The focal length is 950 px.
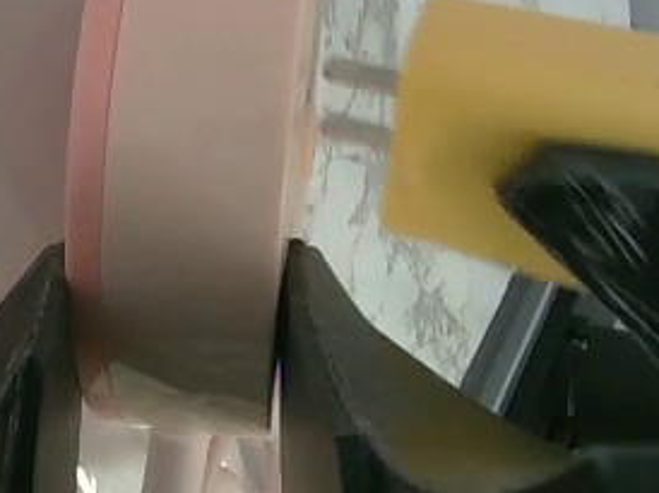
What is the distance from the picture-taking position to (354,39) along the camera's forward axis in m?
0.280

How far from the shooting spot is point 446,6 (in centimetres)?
15.4

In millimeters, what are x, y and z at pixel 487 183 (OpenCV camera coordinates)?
(24, -10, 152)

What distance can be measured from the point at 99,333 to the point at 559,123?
7.4cm

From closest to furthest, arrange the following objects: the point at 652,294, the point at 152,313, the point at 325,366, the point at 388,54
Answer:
the point at 325,366, the point at 152,313, the point at 652,294, the point at 388,54

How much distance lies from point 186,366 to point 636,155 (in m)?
0.071

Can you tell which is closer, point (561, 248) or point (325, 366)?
point (325, 366)

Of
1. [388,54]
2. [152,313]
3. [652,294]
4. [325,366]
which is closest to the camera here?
[325,366]

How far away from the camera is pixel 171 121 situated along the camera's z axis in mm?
117

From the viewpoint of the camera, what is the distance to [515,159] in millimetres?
148

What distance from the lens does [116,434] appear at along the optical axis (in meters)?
0.200

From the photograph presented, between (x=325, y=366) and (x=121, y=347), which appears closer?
(x=325, y=366)

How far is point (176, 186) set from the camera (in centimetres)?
11.9

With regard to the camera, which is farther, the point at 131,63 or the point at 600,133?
the point at 600,133

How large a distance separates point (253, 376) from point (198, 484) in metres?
0.040

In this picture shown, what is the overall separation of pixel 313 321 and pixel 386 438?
0.110 feet

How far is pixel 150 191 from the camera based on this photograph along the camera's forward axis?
0.390 feet

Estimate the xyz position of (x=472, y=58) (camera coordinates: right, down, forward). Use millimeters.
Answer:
(22, -29, 148)

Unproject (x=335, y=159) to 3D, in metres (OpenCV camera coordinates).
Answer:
(0.001, -0.025, 0.276)

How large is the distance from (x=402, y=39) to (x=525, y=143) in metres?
0.172

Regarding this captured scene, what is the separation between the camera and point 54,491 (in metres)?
0.113

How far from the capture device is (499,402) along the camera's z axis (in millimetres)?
432

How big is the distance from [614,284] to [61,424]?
0.272 ft
